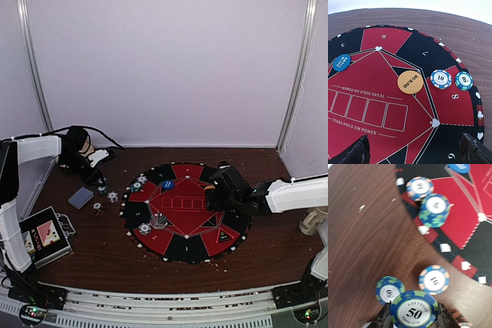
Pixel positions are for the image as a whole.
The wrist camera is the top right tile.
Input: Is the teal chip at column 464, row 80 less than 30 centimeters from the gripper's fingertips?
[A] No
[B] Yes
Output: B
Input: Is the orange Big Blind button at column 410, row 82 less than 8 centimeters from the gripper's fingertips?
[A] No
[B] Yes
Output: A
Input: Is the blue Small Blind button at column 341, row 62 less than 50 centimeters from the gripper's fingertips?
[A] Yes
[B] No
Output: A
